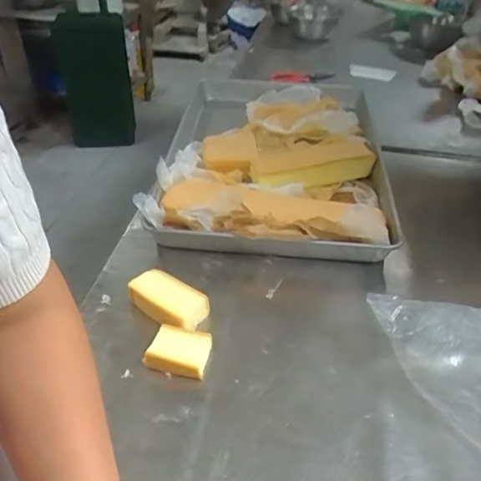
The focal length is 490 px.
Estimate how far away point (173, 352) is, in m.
0.60
